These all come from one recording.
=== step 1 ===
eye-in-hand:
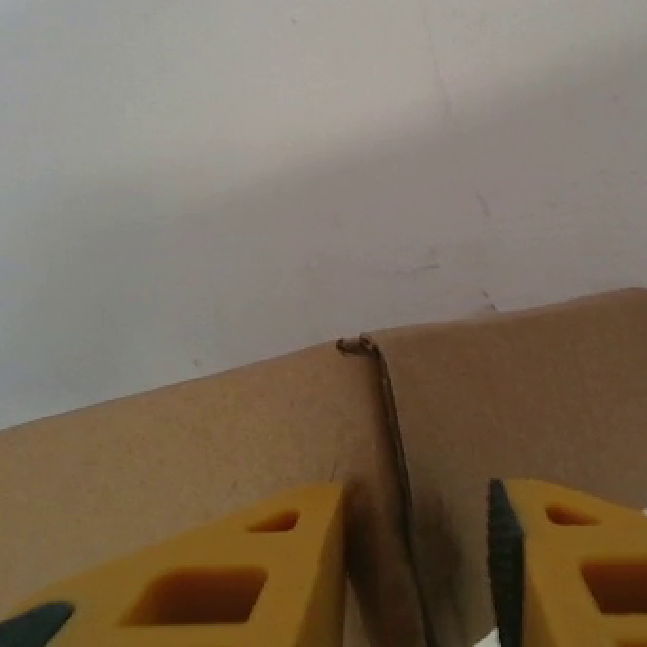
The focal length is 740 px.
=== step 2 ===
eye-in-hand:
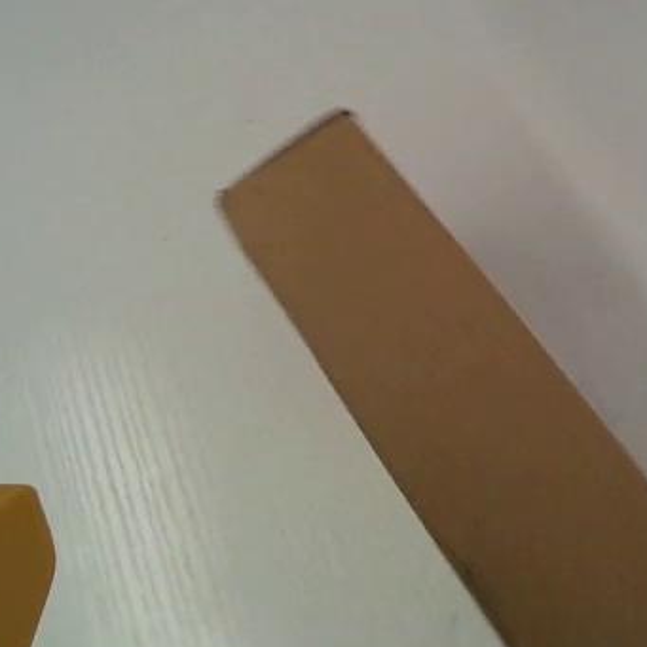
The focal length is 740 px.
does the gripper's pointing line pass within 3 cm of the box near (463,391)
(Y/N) Y.
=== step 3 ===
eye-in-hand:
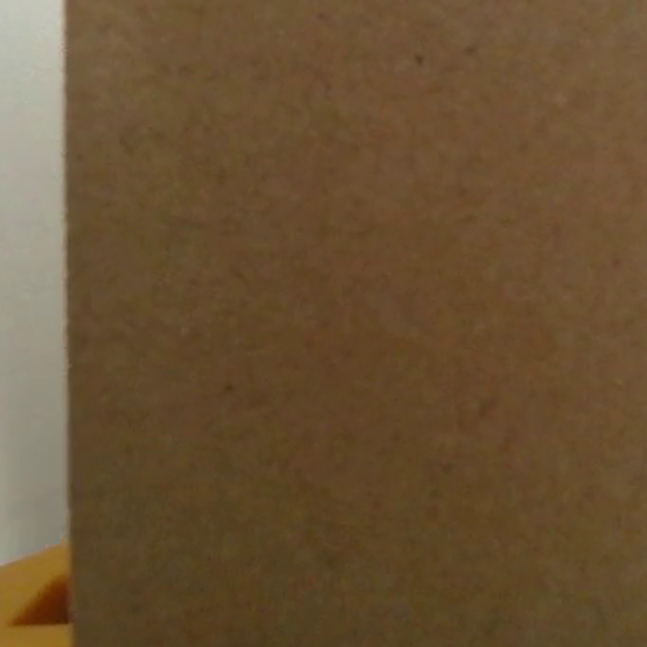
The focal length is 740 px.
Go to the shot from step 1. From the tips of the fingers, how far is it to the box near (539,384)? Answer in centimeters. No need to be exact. About 3 cm from the box near (539,384).
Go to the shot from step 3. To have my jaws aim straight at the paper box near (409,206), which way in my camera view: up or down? Looks like up.
